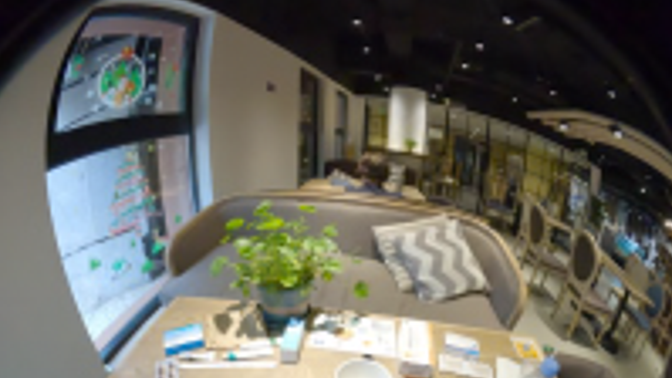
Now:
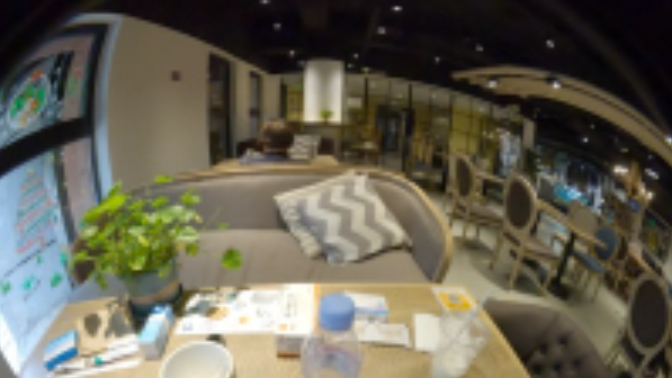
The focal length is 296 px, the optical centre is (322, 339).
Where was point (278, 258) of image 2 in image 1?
[374, 287]
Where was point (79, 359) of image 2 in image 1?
[206, 351]
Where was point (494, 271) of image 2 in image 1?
[555, 320]
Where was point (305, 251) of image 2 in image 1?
[398, 284]
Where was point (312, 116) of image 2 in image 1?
[396, 144]
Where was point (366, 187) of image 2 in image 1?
[456, 232]
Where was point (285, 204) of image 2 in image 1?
[383, 237]
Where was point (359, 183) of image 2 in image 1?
[451, 228]
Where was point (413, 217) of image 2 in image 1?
[494, 266]
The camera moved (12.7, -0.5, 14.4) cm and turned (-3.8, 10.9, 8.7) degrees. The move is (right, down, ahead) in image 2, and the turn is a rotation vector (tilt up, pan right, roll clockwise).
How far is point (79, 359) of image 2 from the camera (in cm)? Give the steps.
In image 1: (206, 351)
Lens distortion: too large to triangulate
Depth ≈ 46.8 cm
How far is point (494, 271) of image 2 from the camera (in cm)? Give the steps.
In image 1: (555, 320)
Lens distortion: too large to triangulate
Depth ≈ 248.6 cm
